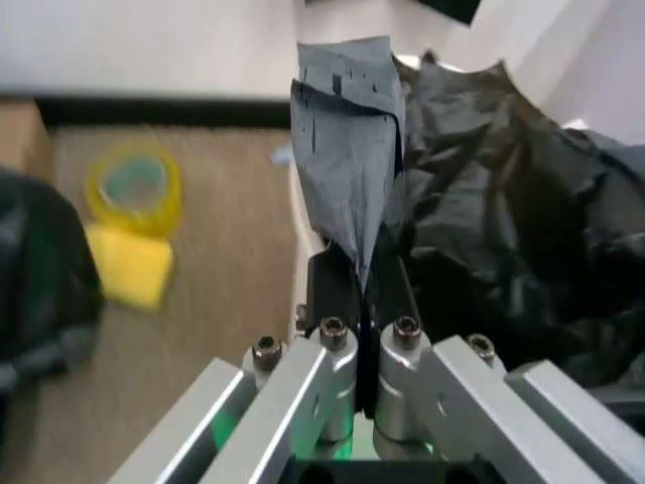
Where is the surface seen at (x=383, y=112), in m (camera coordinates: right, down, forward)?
(0.020, -0.032, 0.106)

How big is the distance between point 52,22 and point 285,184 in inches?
14.16

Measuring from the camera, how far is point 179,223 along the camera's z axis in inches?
19.30

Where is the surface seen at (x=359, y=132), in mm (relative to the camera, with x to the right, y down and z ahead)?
(13, -27, 107)

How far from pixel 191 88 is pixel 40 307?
33.4cm

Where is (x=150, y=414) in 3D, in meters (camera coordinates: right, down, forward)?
(-0.191, 0.144, 0.364)

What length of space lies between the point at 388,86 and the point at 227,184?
18.51 inches

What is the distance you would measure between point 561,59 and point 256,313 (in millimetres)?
742

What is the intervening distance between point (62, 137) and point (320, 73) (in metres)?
0.580

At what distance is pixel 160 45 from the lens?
1.602ft

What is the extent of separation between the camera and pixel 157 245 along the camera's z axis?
0.432m

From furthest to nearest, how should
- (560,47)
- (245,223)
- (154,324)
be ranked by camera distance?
(560,47), (245,223), (154,324)

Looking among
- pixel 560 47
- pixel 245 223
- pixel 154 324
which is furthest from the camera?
pixel 560 47

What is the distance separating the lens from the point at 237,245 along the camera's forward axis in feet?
1.618

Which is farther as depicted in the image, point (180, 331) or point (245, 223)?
point (245, 223)

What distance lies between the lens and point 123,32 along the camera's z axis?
1.525 feet

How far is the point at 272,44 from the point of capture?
52.8cm

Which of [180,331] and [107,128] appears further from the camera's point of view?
[107,128]

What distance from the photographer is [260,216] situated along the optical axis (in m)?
0.528

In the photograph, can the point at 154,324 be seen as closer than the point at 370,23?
Yes

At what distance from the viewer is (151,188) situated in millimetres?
483

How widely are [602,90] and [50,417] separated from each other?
96.3 centimetres

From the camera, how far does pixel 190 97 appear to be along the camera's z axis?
1.797 ft
